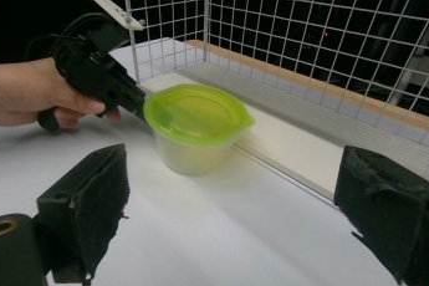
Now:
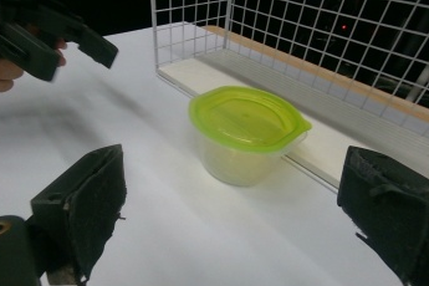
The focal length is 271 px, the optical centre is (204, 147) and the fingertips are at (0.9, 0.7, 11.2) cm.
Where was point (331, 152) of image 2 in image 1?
[295, 148]
